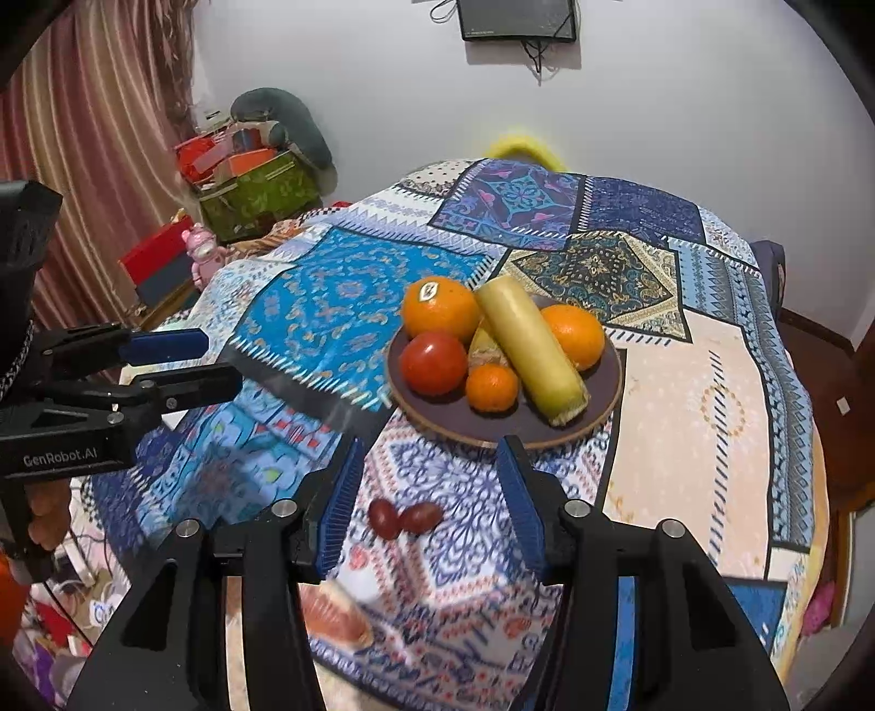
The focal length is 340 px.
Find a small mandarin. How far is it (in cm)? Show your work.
Position in the image: (490, 387)
Edges: (464, 388), (520, 388)
Apparent size = 520 - 464 = 56 px
Physical size ≈ 3.9 cm
Distance from the camera = focal length × physical size / apparent size = 340 × 3.9 / 56 = 23.7 cm
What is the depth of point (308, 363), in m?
0.311
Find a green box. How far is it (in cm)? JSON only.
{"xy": [256, 192], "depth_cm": 116.4}
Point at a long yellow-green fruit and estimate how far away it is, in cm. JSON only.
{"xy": [529, 350], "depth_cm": 22.0}
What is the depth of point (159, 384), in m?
0.108
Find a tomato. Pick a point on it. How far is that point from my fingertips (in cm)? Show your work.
Where the fingertips would meet: at (430, 456), depth ≈ 12.9 cm
Tomato: at (433, 362), depth ≈ 23.1 cm
Forward = object depth - fingertip depth = 23.1 - 12.9 = 10.2 cm
Right of the fingertips ≈ 0.3 cm
Down from the fingertips ≈ -3.6 cm
Straight-line distance = √(forward² + right² + down²) = √(10.2² + 0.3² + (-3.6)²) = 10.8 cm
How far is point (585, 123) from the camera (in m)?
0.879
